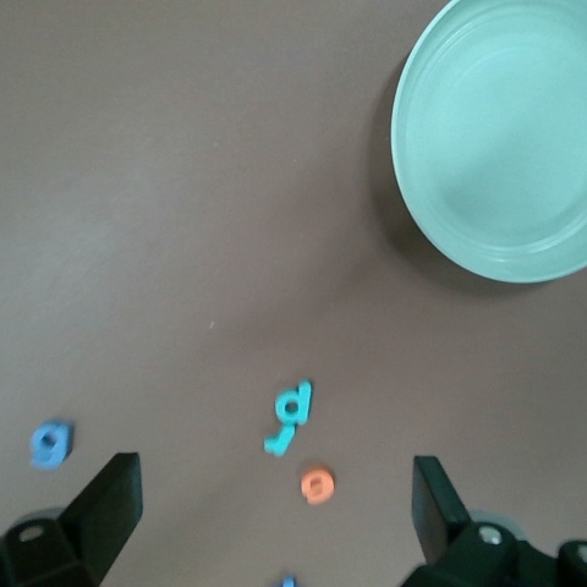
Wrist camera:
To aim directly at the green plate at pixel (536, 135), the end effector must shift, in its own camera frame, up.
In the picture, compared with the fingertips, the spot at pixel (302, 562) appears lower.
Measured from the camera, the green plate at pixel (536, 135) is 32.9cm away.
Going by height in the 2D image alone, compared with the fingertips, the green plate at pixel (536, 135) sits higher.
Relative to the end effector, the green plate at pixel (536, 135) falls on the right.
